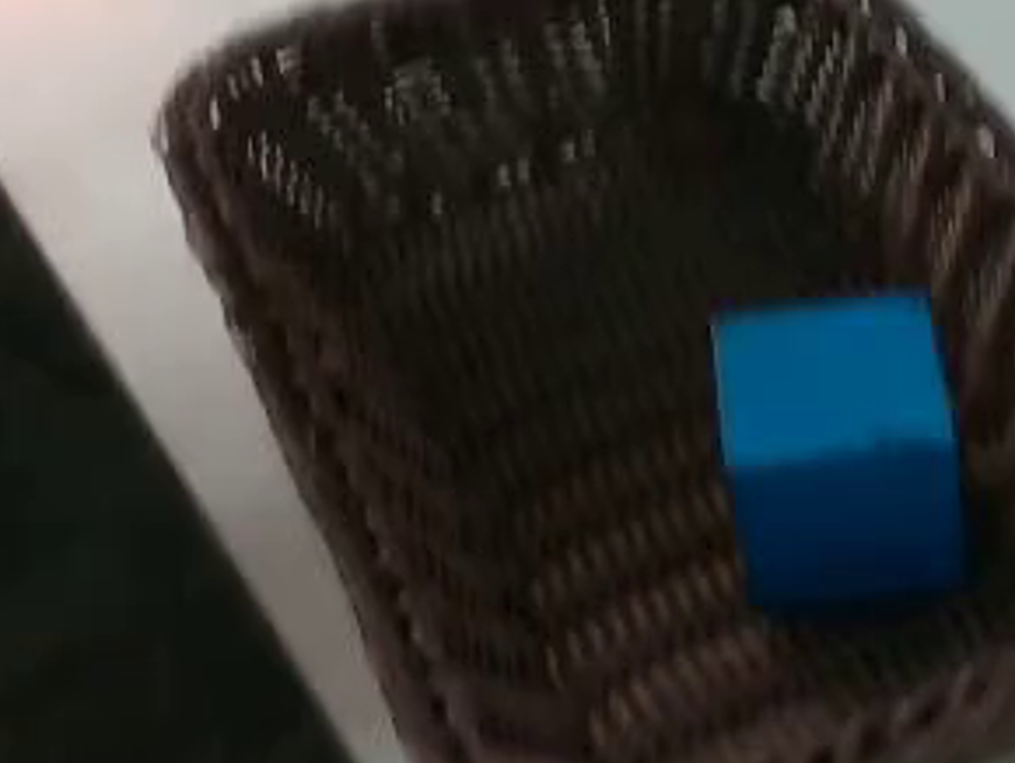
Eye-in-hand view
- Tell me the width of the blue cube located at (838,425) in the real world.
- 4.9 centimetres.
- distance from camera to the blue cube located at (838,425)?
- 45.7 centimetres.
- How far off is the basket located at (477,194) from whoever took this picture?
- 60.3 centimetres.
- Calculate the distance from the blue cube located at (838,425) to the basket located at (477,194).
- 18.7 centimetres.
